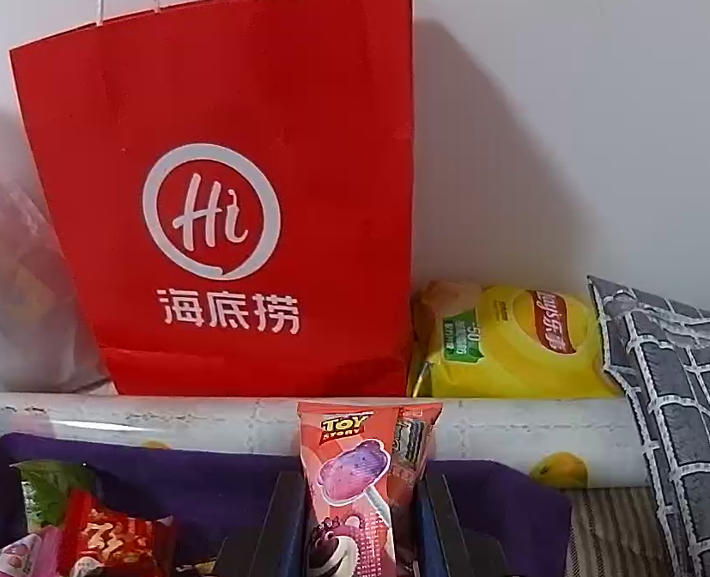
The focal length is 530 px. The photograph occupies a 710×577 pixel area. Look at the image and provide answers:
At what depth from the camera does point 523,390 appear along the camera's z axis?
0.329m

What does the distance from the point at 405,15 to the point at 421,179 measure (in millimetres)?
175

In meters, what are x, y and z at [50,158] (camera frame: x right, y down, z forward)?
(-0.180, -0.083, 0.273)

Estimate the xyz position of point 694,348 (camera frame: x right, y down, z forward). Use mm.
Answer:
(239, 35, 316)

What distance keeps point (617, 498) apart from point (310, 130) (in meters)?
0.282

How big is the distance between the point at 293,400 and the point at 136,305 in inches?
4.79

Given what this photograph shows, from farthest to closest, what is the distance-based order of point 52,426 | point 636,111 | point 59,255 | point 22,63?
point 59,255
point 636,111
point 52,426
point 22,63

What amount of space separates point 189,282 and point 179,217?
44mm

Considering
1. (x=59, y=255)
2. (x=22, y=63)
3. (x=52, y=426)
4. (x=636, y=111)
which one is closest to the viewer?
(x=22, y=63)

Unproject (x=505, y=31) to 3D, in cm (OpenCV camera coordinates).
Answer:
(9.7, -17.3, 31.2)

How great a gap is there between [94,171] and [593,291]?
1.195 feet

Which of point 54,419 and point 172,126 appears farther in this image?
point 54,419

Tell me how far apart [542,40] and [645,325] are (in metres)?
0.197

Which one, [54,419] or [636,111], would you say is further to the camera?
[636,111]

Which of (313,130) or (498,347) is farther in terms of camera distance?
(498,347)

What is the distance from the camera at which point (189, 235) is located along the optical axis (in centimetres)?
29.4

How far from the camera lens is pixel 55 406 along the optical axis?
310 mm

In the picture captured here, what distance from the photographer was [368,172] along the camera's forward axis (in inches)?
10.13

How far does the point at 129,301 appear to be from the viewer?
1.072ft

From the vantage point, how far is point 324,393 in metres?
0.339

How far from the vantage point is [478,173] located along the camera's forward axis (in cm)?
37.1

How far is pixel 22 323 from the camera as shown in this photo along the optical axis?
0.336 m

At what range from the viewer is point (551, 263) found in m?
0.403
